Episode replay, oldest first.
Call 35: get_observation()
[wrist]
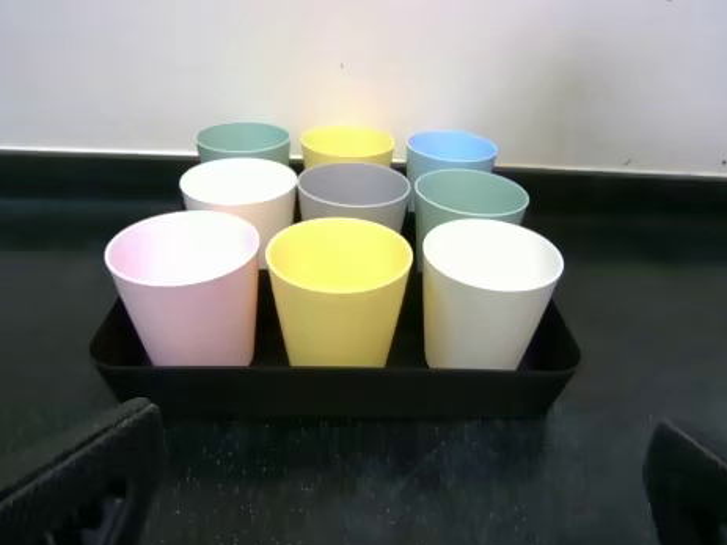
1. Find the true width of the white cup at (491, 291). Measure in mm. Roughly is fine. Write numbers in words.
sixty-five millimetres
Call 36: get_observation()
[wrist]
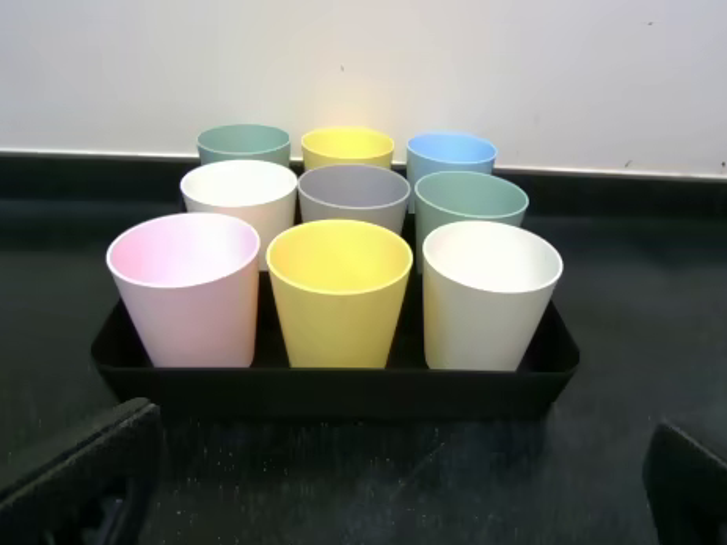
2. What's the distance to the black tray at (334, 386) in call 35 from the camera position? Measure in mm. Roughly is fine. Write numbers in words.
two hundred sixty-six millimetres
